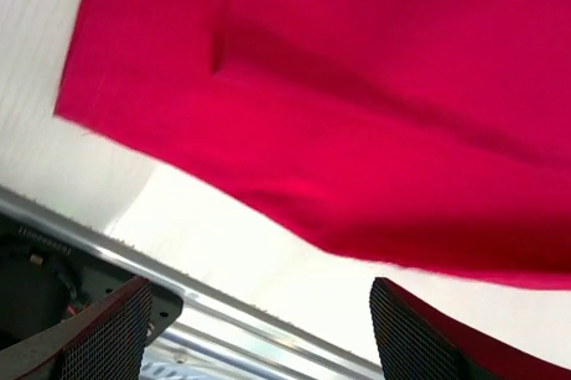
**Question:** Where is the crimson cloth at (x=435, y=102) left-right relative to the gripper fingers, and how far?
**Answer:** right 0.080 m

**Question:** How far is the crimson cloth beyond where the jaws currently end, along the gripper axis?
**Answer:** 0.106 m

